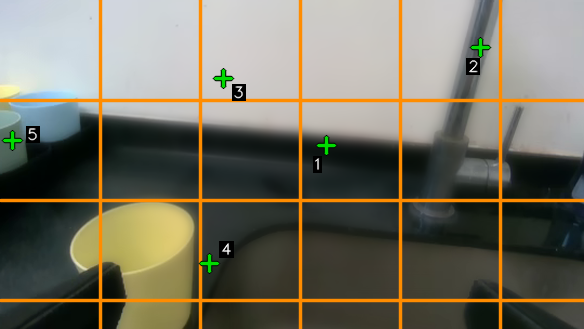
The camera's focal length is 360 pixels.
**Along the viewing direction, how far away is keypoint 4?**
~0.337 m

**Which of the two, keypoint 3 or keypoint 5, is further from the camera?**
keypoint 3

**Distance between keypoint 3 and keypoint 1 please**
~0.171 m

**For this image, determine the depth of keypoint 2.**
~0.337 m

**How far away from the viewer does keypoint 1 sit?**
~0.501 m

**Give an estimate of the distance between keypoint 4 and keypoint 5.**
~0.269 m

